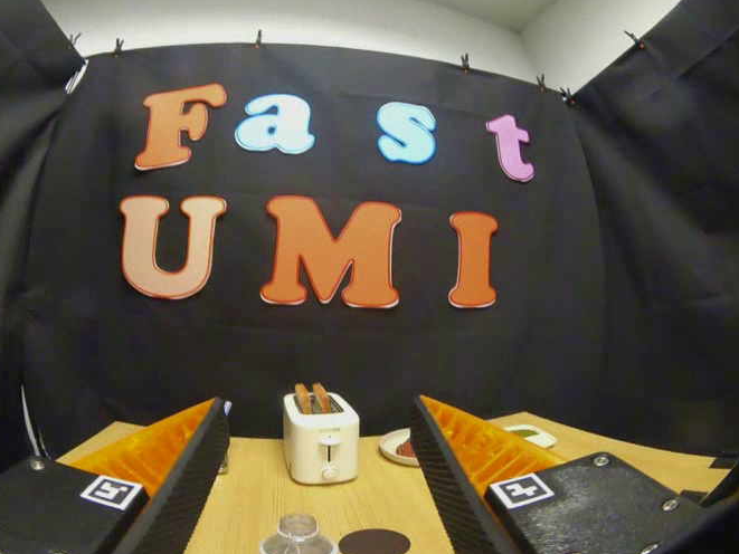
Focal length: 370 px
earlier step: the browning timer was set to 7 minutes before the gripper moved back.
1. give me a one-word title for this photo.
breakfast
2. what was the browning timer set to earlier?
it was set to 7 minutes.
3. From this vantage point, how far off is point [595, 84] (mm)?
1201
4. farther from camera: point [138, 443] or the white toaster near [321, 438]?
white toaster near [321, 438]
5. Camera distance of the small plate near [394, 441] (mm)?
740
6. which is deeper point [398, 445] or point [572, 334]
point [572, 334]
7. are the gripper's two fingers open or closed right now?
open, spread apart
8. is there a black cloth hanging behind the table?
yes, a black cloth covers the wall behind the table.
